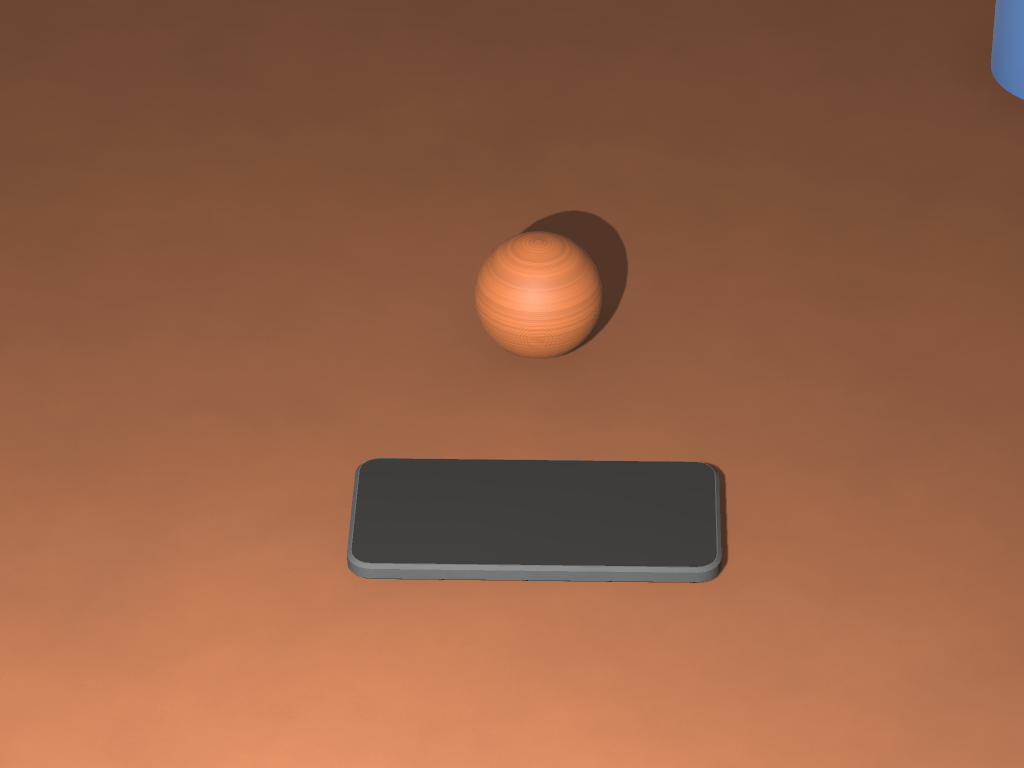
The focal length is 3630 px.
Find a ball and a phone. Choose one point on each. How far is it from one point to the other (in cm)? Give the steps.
Ball: at (538, 295), depth ~ 157.9 cm
Phone: at (535, 520), depth ~ 151.0 cm
Difference in the image plane ~ 9.5 cm
Depth difference = 157.9 - 151.0 = 6.9 cm
Straight-line distance = sqrt(difference in the image plane**2 + depth difference**2) = sqrt(9.5**2 + 6.9**2) = 11.7 cm
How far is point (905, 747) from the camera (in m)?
1.407
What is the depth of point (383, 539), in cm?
150.0
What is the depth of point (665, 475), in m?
1.534
